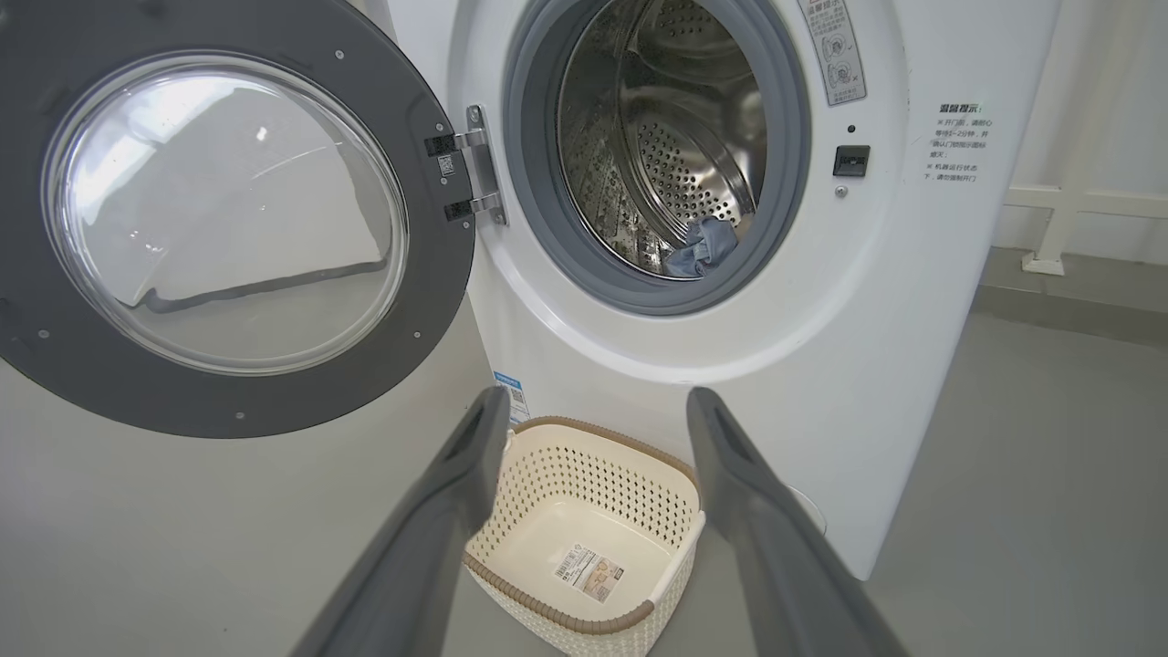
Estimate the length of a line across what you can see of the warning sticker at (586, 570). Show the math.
Physical size: about 6.9 cm
Edges: (564, 557), (614, 586)
Size in the image = sqrt((614 - 564)^2 + (586 - 557)^2) = 58 px
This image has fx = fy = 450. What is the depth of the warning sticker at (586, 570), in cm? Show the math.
Distance from the camera = focal length * physical size / size in the image = 450 * 6.9 / 58 = 53.5 cm
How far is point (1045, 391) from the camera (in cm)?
69.9
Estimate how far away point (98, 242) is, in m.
0.338
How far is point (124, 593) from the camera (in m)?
0.605
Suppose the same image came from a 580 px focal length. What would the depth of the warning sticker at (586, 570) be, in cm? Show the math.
Distance from the camera = focal length * physical size / size in the image = 580 * 6.9 / 58 = 69.0 cm
